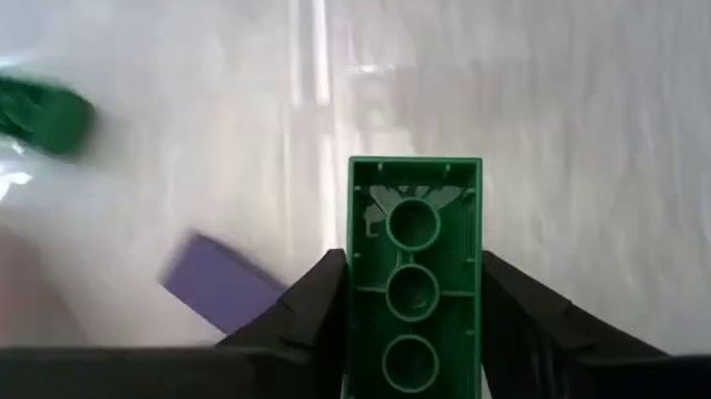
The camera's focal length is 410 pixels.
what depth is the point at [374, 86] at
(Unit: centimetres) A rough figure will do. approximately 18cm
